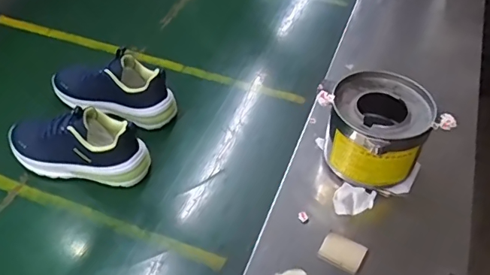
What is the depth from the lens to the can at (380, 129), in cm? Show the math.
Opposite edges: (380, 71), (380, 187)
Actual size parallel to the image plane ≈ 17.1 cm
Size in the image = 187 − 71 = 116 px
Focal length ≈ 460 px
Distance from the camera = focal length × actual size ÷ size in the image = 460 × 17.1 ÷ 116 = 67.8 cm
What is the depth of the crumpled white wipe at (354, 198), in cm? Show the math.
Opposite edges: (332, 197), (375, 197)
Actual size parallel to the image plane ≈ 6.1 cm
Size in the image = 375 − 332 = 43 px
Distance from the camera = focal length × actual size ÷ size in the image = 460 × 6.1 ÷ 43 = 65.3 cm
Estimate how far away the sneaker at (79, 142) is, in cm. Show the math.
Opposite edges: (7, 136), (150, 155)
Actual size parallel to the image plane ≈ 21.7 cm
Size in the image = √((150 − 7)² + (155 − 136)²) = 144 px
Distance from the camera = focal length × actual size ÷ size in the image = 460 × 21.7 ÷ 144 = 69.3 cm
